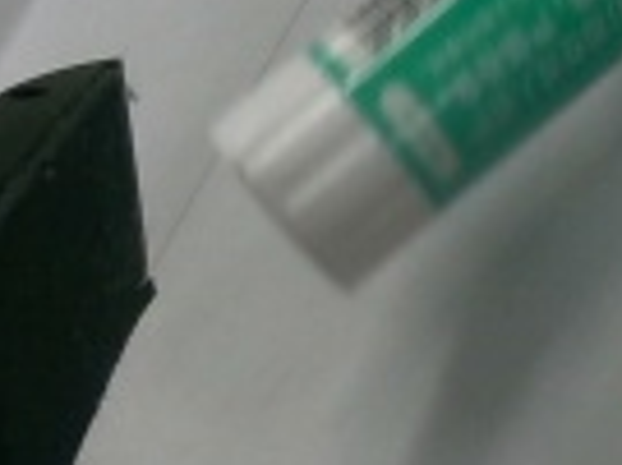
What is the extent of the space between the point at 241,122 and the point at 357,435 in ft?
0.184

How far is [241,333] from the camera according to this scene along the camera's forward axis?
159 millimetres

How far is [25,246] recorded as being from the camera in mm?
86

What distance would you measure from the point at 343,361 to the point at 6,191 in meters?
0.074

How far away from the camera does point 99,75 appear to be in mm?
102

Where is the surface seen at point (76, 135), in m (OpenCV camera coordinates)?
(-0.022, -0.009, 0.095)

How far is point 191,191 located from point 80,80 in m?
0.072

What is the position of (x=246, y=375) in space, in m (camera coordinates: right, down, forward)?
(-0.010, 0.022, 0.156)

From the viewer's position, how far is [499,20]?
105 millimetres

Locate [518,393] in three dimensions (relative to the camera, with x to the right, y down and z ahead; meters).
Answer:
(0.029, 0.022, 0.136)

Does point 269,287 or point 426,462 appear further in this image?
point 269,287

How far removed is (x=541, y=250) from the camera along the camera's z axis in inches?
5.57

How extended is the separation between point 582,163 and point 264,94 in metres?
0.056

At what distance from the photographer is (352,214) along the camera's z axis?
0.107 meters

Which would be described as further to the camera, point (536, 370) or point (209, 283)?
point (209, 283)

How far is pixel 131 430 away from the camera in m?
0.162

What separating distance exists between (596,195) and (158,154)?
7.8cm

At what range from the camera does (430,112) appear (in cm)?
10.5

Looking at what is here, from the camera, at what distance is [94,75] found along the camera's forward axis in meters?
0.102
